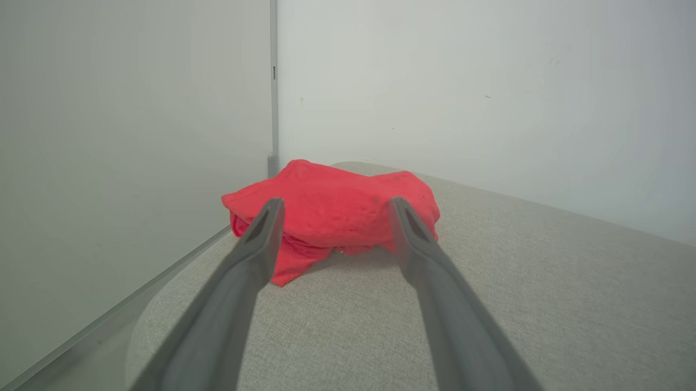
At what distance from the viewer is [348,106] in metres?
0.76

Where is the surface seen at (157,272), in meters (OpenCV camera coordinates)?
(-0.444, 0.203, 0.620)

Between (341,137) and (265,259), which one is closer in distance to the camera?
(265,259)

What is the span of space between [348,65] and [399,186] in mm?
561

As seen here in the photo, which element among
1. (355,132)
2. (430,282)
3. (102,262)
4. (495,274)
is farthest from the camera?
(355,132)

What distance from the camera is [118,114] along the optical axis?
0.46 meters

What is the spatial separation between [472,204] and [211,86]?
2.036 feet

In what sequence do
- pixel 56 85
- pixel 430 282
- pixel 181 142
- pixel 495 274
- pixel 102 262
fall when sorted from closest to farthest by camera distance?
pixel 430 282 → pixel 495 274 → pixel 56 85 → pixel 102 262 → pixel 181 142

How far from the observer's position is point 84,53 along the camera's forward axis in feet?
1.29

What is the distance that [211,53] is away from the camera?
0.60 metres

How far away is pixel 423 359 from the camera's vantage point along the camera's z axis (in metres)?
0.22

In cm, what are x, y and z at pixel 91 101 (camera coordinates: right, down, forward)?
(-41.5, -14.0, 41.8)

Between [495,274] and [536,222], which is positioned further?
[536,222]

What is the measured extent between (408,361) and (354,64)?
26.94 inches

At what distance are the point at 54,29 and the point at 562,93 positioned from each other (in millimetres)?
895

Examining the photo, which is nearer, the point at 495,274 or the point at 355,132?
the point at 495,274

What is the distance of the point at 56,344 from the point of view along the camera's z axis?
0.45 m

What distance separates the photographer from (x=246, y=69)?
0.71 m

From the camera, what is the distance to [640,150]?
1.705 ft

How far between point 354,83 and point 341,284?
592mm

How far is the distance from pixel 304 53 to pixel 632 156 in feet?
2.70

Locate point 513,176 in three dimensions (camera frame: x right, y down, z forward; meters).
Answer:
(0.411, -0.026, 0.646)

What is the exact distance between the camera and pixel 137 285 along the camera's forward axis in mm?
579
